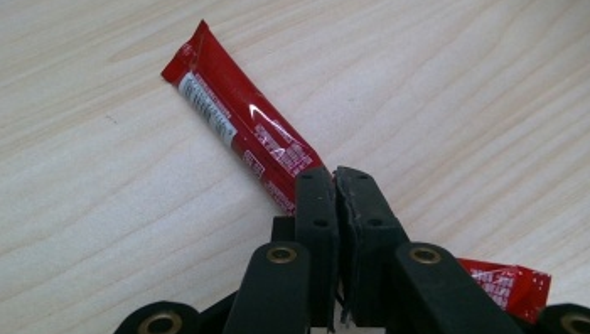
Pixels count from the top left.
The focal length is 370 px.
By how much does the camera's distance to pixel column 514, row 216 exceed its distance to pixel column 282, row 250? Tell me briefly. Just about 5.0 cm.
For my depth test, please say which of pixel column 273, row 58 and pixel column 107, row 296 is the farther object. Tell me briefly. It's pixel column 273, row 58.
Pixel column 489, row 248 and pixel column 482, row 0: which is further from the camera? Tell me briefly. My answer is pixel column 482, row 0.
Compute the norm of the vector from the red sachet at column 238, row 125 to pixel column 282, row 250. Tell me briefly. My estimate is 5.1 cm.
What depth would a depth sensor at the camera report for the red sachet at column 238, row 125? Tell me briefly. It's 11.2 cm away.
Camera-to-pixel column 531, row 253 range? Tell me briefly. It's 11.8 cm away.
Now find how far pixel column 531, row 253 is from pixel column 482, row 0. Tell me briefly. That's roughly 10.9 cm.
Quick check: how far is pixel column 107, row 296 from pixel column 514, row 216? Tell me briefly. Estimated: 13.7 cm.
